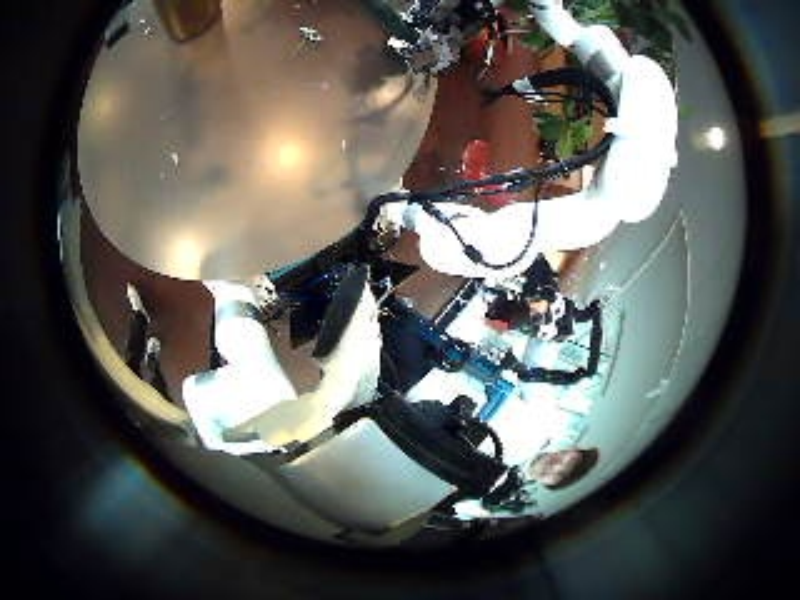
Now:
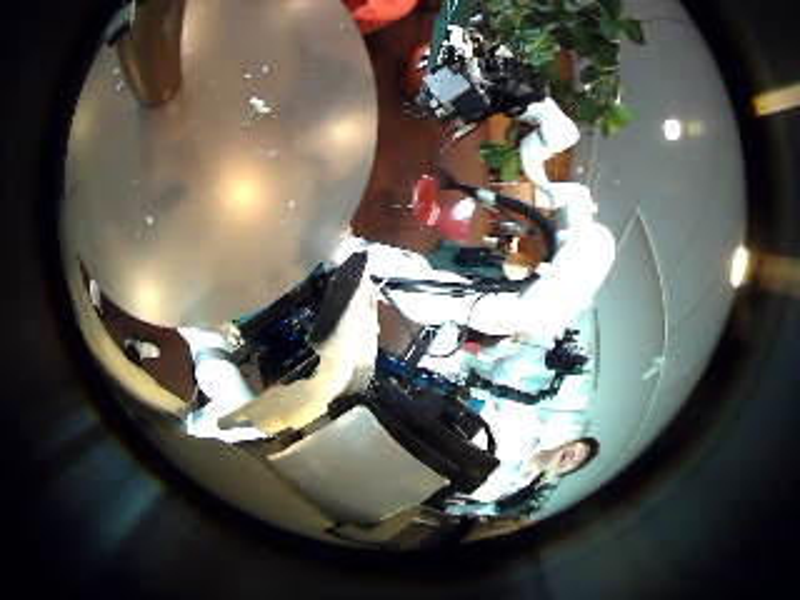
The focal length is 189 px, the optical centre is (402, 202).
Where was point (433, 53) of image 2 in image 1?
out of view
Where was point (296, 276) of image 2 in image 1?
[341, 225]
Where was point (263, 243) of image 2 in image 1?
[309, 186]
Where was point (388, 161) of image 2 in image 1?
[439, 121]
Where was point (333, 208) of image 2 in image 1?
[388, 154]
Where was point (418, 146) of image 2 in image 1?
[470, 108]
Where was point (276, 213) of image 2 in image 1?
[325, 153]
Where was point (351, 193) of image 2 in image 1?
[408, 140]
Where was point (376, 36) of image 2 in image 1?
out of view
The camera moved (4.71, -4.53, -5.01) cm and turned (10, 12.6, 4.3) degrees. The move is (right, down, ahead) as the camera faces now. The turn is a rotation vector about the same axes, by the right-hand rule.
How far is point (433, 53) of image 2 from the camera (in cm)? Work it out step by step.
Match in image 1: out of view, so can't triangulate
Estimated depth ≈ 22.1 cm
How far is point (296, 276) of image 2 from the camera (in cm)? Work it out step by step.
Match in image 1: (341, 225)
Lens distortion: too large to triangulate
Estimated depth ≈ 40.0 cm
